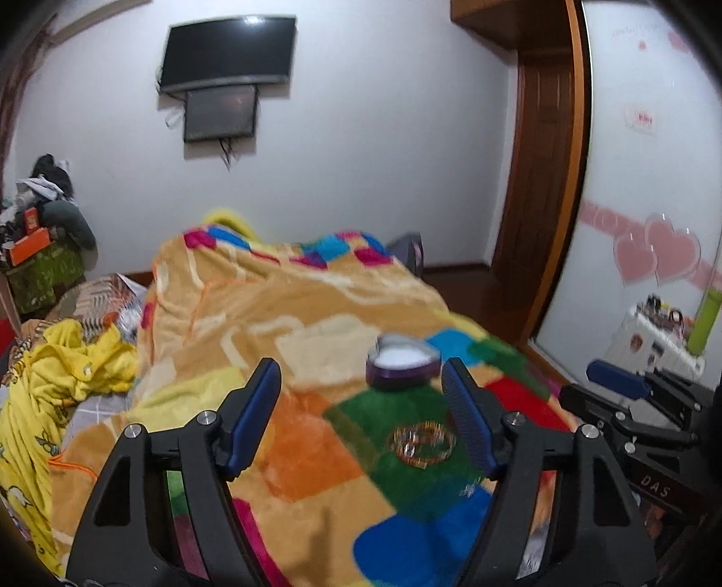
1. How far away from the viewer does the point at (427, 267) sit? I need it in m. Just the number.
2.145
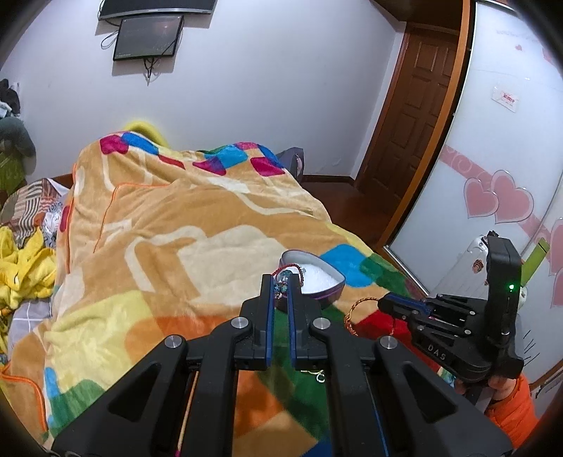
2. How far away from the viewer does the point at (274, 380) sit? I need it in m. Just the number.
0.184
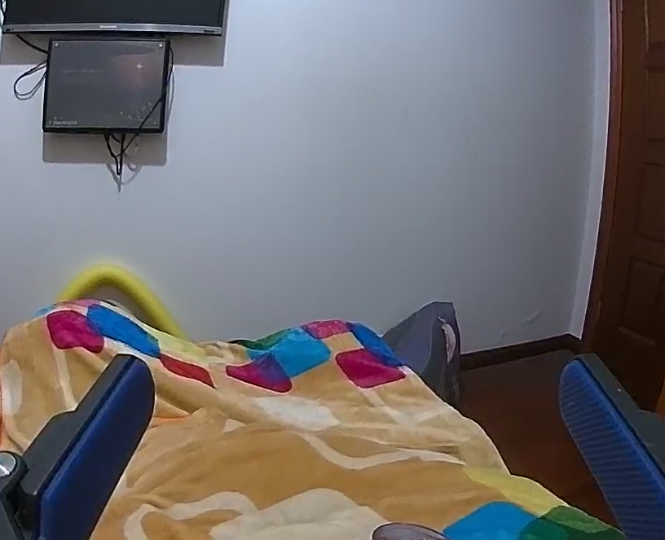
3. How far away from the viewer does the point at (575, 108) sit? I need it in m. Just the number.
2.035
